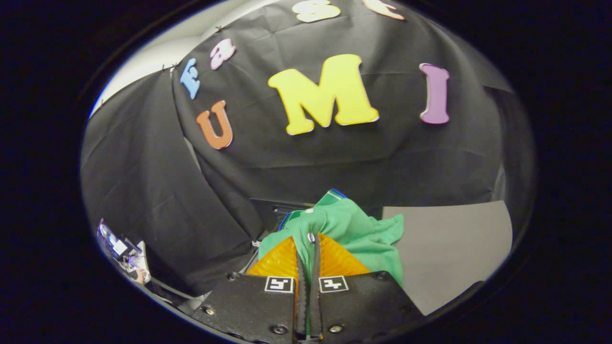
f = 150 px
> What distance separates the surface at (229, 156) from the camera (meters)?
0.838m
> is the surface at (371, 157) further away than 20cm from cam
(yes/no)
Yes
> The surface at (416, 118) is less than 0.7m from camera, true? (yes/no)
Yes
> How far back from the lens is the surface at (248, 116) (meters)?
0.645m
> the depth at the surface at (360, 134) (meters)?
0.537m
